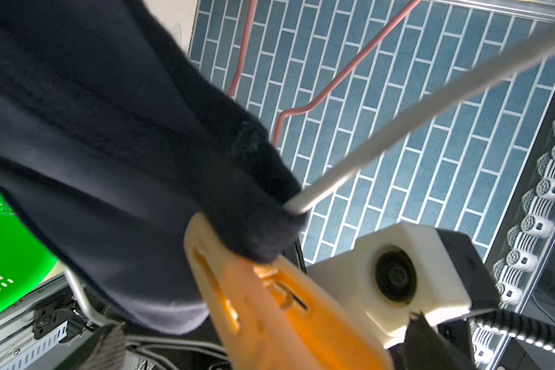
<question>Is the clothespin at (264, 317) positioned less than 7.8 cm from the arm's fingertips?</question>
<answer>yes</answer>
